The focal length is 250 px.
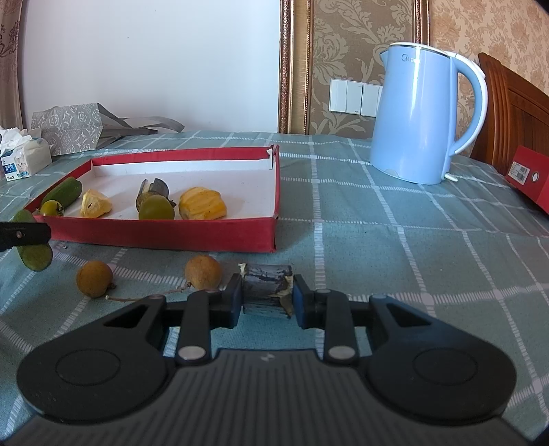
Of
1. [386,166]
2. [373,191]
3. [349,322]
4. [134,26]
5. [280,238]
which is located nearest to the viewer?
[349,322]

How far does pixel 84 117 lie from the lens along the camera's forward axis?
0.475m

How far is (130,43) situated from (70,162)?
49.9 centimetres

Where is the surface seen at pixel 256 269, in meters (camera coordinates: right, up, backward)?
(-0.005, -0.028, -0.134)

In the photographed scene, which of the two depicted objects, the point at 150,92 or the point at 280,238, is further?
the point at 150,92

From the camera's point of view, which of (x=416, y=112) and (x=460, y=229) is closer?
(x=460, y=229)

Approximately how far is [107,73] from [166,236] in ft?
2.868

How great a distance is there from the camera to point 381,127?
39.4 centimetres

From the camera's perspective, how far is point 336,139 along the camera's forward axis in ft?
1.787

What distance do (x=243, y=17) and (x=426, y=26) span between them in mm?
533

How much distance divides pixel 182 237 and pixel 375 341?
0.567 ft

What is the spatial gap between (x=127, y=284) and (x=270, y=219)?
0.418ft

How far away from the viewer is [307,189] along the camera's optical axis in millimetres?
330

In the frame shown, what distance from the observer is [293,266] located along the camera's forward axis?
20.5 cm

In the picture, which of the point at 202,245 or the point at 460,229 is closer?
the point at 202,245

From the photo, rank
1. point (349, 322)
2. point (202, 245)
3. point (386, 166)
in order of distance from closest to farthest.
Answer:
point (349, 322), point (202, 245), point (386, 166)

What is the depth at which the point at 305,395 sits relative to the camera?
43 mm

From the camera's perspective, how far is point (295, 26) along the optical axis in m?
0.512

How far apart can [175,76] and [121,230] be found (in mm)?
696

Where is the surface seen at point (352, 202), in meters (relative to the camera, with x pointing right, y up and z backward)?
(0.105, 0.018, -0.302)

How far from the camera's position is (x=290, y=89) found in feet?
1.968

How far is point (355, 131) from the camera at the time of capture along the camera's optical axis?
0.645 m

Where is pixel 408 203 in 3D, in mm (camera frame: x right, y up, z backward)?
(190, 18, -304)
